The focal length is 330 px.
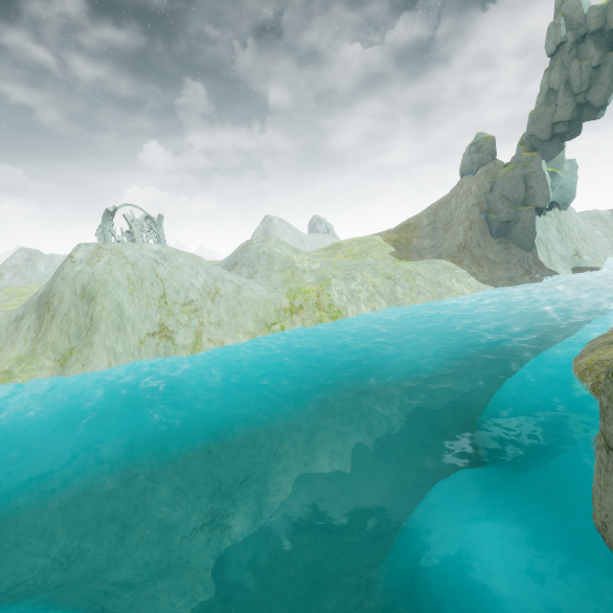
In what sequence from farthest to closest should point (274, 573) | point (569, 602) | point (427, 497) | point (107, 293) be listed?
1. point (107, 293)
2. point (274, 573)
3. point (427, 497)
4. point (569, 602)

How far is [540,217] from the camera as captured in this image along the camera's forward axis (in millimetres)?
42480

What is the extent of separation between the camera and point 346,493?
61.7 feet

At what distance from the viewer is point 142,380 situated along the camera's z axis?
24341 millimetres

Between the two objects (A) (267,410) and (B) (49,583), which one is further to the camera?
(A) (267,410)

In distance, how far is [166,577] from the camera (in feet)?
48.5

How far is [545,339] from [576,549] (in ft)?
98.3

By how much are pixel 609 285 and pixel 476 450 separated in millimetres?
36366

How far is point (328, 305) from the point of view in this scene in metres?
30.5

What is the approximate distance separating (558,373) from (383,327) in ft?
50.7

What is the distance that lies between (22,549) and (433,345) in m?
28.6

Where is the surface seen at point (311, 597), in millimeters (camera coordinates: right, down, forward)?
(210, 11970, 13360)

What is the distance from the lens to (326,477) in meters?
18.9

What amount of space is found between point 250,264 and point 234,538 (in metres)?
25.4

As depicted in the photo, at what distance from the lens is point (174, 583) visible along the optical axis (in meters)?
14.4

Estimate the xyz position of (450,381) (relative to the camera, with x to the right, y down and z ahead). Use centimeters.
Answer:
(1169, 609, 2675)

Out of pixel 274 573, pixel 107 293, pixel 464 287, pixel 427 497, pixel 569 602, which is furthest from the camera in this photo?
pixel 464 287

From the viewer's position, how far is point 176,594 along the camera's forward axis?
45.6 feet

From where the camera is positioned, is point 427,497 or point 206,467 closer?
point 427,497

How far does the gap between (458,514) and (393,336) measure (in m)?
19.8

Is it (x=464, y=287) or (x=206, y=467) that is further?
(x=464, y=287)

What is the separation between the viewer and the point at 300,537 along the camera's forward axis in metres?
15.9

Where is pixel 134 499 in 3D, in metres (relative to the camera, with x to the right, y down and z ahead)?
(-9.08, 10.23, 17.55)
